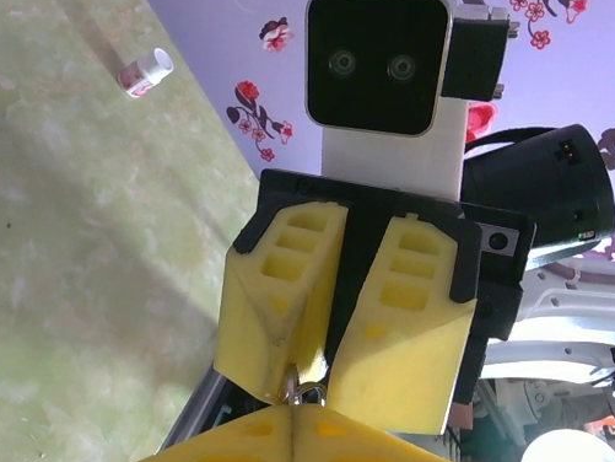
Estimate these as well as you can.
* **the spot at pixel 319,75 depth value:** 6.2 inches
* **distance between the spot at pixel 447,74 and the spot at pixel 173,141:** 16.5 inches
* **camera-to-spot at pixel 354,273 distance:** 6.6 inches
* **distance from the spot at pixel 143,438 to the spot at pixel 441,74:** 13.1 inches
